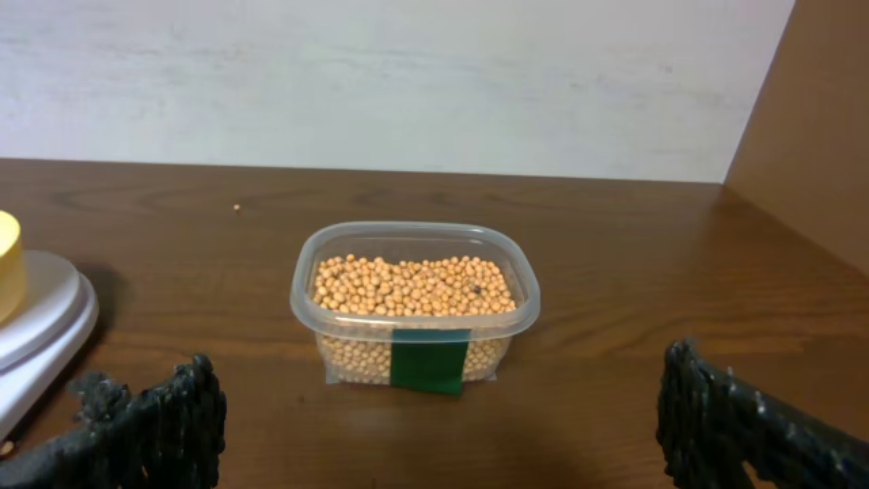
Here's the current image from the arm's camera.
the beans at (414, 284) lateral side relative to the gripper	Left
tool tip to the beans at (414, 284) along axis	197 mm
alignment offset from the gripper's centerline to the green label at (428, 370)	Left by 2 mm, then down by 117 mm
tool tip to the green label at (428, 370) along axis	146 mm
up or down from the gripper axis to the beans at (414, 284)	Down
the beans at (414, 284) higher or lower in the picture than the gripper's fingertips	Higher
